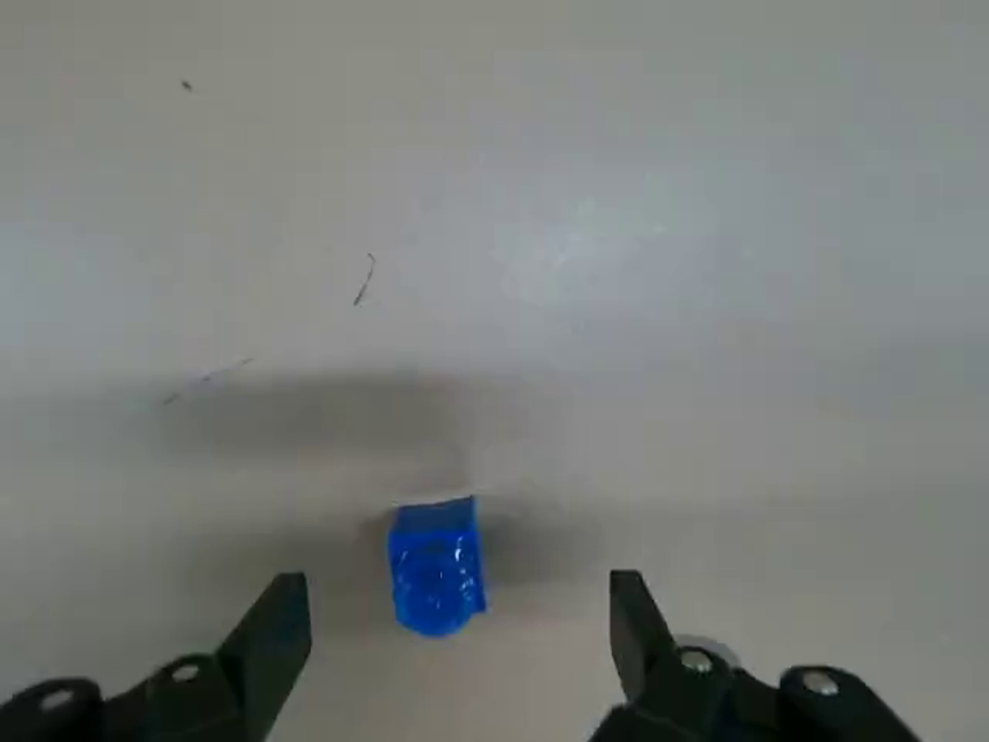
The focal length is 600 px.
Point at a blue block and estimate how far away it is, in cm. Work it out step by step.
Pixel: (435, 566)
Endpoints: (391, 573), (482, 563)
Span in pixels = sqrt((482 - 391)**2 + (573 - 563)**2) = 92 px
Real span ~ 3.0 cm
Distance = focal length * real span / span in pixels = 600 * 3.0 / 92 = 19.6 cm
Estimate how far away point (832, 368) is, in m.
0.24
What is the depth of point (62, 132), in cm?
21.8
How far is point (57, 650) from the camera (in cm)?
23.2
